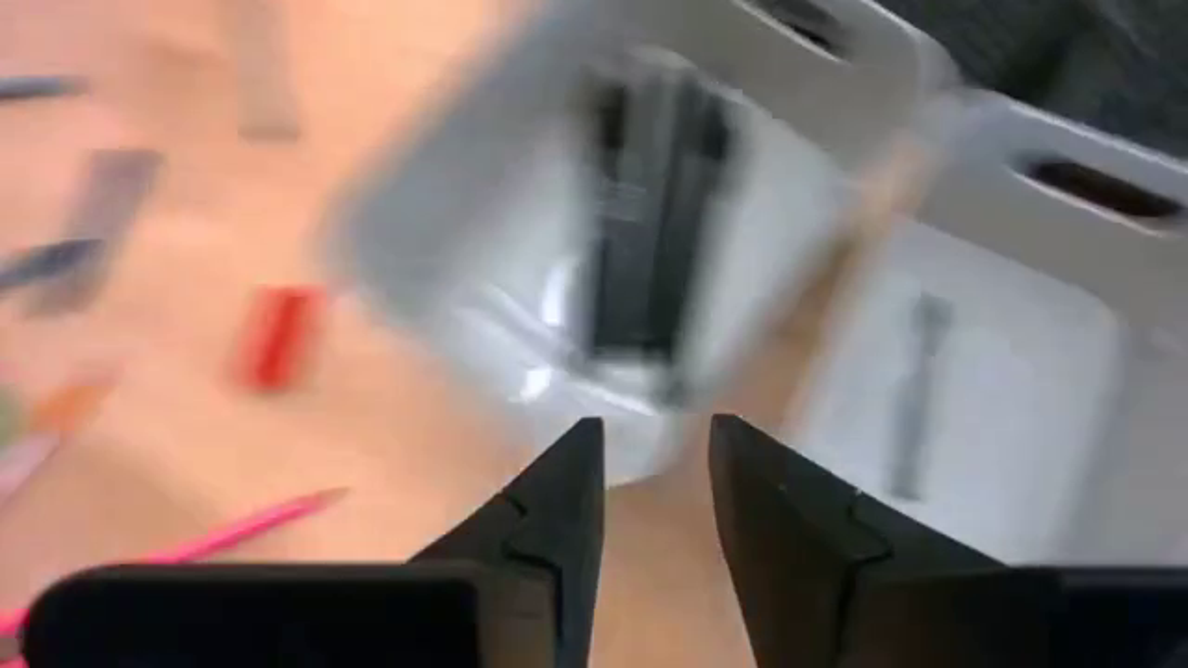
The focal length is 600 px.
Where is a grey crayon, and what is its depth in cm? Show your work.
Position in the image: (919, 398)
Opposite edges: (902, 497), (934, 297)
Apparent span = sqrt((934 - 902)^2 + (497 - 297)^2) = 203 px
Actual span: about 9.0 cm
Depth = focal length * actual span / apparent span = 600 * 9.0 / 203 = 26.6 cm
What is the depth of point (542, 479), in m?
0.077
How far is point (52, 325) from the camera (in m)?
0.287
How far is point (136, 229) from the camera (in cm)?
29.5
